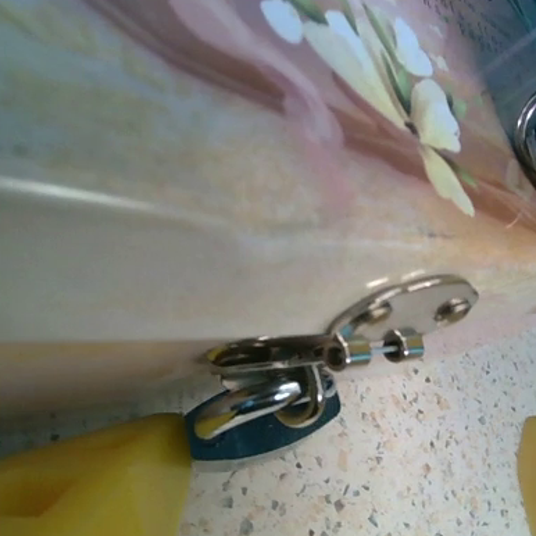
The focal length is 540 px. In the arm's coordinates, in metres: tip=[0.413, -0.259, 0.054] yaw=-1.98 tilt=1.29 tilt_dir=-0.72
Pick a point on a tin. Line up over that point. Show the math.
Tin: pixel (179, 121)
Where the gripper would land: (215, 487)
Gap right in the image ≈ -0.059 m
Gap up in the image ≈ -0.006 m (measured parallel to the ground, though from here the point appears above the landing spot)
Image right, in the arm's axes = (cos(yaw), sin(yaw)) = (cos(-1.98), sin(-1.98)) = (-0.398, -0.917)
Image up, in the arm's axes = (-sin(yaw), cos(yaw)) = (0.917, -0.398)
Move = gap right × image right + gap up × image up = -0.059 × (-0.398, -0.917) + (-0.006) × (0.917, -0.398) = (0.018, 0.056) m
New position = tip + move = (0.413, -0.259) + (0.018, 0.056) = (0.431, -0.203) m
Distance to move = √(0.018² + 0.056²) = 0.059 m
Already lined up (within 0.02 m)? 0.059 ≥ 0.02, so no
